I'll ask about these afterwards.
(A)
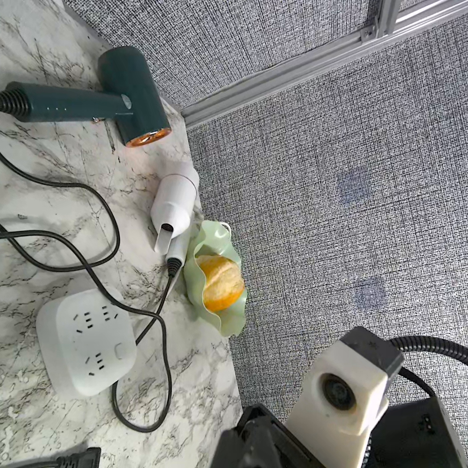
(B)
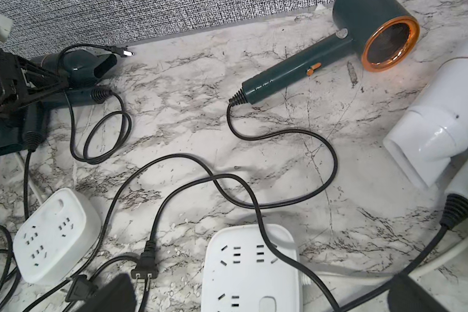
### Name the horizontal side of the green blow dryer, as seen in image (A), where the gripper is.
Right

